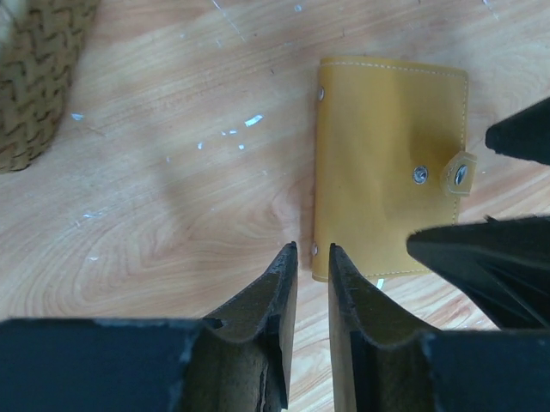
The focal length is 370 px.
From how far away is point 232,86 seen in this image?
0.17 m

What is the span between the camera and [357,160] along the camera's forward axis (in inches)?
6.89

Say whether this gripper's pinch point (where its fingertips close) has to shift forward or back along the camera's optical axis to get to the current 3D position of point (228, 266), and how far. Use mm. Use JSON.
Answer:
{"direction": "forward", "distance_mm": 32}

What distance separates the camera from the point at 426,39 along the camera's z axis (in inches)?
7.25

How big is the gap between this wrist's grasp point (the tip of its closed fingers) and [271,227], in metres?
0.04

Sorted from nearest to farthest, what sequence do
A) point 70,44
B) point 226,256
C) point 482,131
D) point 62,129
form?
point 70,44
point 62,129
point 226,256
point 482,131

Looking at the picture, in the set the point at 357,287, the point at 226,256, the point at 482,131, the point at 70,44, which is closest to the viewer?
the point at 357,287

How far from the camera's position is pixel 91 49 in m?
0.15

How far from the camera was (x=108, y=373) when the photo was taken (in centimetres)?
3.2

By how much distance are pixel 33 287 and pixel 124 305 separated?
3.5cm

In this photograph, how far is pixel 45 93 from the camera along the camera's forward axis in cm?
12.6

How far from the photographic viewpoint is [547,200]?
222 millimetres

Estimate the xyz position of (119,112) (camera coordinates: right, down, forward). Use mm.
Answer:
(-63, -38, 159)

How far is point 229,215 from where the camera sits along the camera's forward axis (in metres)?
0.18

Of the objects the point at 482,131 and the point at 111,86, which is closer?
the point at 111,86

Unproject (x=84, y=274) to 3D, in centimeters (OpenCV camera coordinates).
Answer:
(-8.0, 2.9, 16.6)

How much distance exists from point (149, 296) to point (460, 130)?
172mm

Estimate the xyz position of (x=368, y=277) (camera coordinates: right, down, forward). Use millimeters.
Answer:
(49, 38, 191)

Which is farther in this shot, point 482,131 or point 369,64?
point 482,131

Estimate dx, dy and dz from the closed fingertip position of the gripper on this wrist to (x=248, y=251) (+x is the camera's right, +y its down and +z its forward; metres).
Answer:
(-0.028, 0.003, 0.033)

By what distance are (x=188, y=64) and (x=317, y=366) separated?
0.541ft

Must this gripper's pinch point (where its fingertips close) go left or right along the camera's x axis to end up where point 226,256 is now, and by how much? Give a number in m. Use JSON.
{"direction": "left", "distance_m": 0.038}

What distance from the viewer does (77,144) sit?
0.16 m

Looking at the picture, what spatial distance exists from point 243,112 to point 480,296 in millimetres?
125

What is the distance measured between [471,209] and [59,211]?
0.21 metres

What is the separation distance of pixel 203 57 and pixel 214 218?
70 mm

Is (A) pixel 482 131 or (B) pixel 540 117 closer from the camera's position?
(B) pixel 540 117
